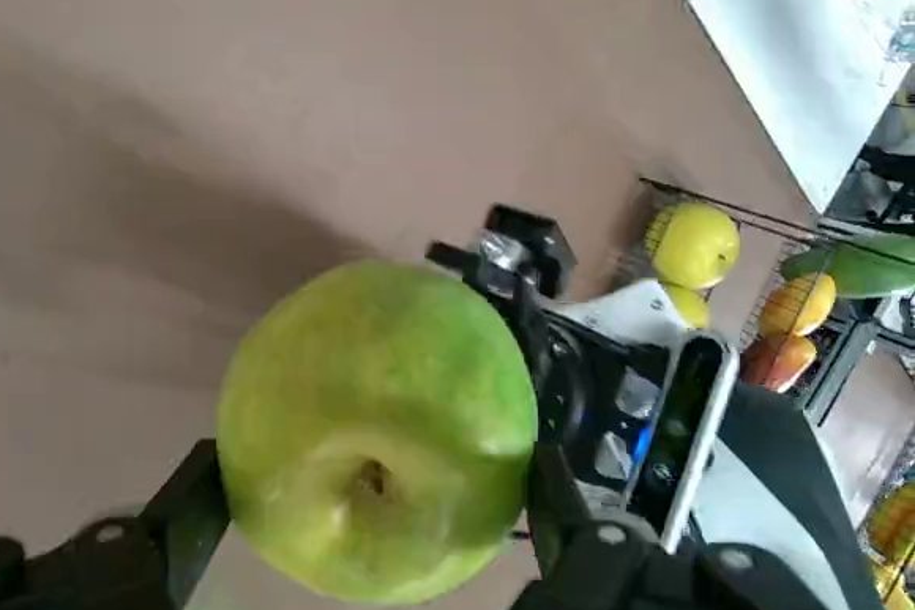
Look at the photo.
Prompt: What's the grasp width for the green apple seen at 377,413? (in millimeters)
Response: 68 mm

